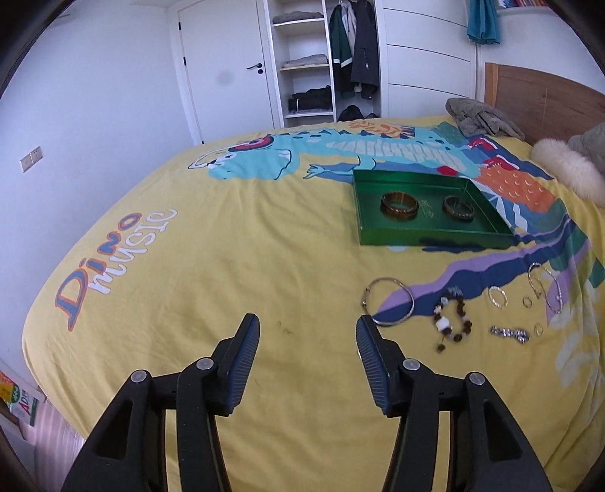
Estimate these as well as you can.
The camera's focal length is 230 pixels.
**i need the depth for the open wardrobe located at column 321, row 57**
Approximately 1.226 m.

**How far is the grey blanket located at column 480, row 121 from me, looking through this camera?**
Roughly 0.622 m.

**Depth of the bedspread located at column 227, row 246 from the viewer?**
I'd estimate 0.387 m.

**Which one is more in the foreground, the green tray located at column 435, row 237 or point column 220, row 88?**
the green tray located at column 435, row 237

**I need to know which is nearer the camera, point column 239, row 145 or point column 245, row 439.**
Point column 245, row 439.

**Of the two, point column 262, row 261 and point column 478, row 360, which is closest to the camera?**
Point column 478, row 360, by the look of it.

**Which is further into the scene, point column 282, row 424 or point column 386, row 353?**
That would be point column 282, row 424.

